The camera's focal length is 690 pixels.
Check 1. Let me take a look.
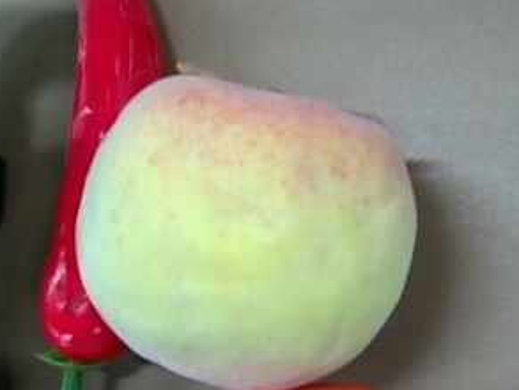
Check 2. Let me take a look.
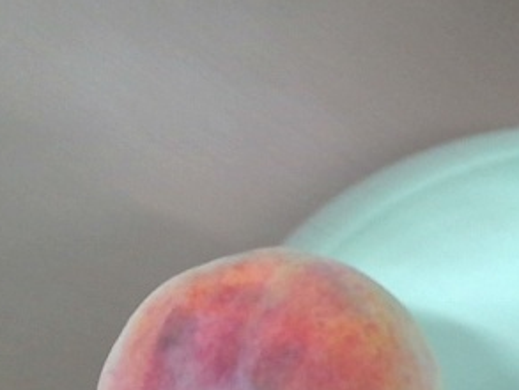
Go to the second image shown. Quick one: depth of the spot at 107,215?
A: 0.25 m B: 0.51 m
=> A
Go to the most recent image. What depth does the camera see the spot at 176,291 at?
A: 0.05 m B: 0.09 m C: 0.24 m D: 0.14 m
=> D
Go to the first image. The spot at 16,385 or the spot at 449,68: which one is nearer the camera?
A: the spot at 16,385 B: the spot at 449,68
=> B
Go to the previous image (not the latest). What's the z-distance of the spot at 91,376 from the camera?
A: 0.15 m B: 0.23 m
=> B
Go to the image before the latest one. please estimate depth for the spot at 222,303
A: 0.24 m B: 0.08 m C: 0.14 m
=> C
